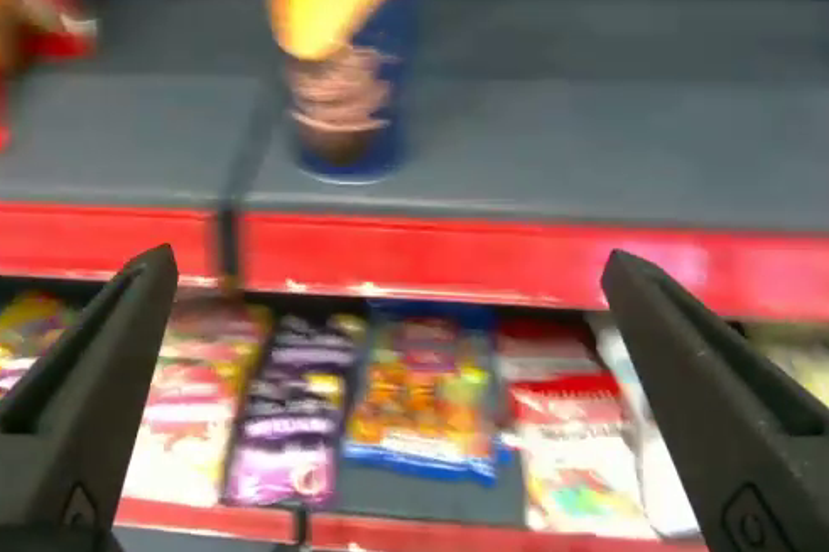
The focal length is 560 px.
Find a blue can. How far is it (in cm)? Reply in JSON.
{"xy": [340, 17], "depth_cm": 23.0}
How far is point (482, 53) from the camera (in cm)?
39.5
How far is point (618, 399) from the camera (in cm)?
61.4
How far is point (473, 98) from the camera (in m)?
0.348
